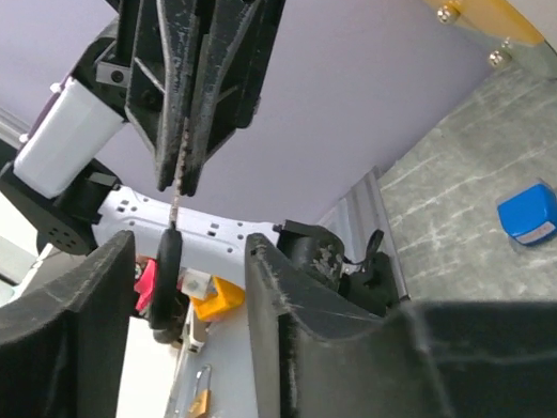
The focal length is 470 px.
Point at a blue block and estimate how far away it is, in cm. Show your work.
Position in the image: (530, 217)
Edges: (518, 191), (544, 240)
Size in the image = √((544 - 518)² + (240 - 191)²) = 55 px
Real size ≈ 4.8 cm
Distance = focal length · real size / size in the image = 470 · 4.8 / 55 = 41.0 cm
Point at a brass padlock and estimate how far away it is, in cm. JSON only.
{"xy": [197, 415], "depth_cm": 73.4}
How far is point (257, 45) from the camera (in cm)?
21.2
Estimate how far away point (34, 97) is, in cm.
76.6
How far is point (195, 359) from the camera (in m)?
0.915
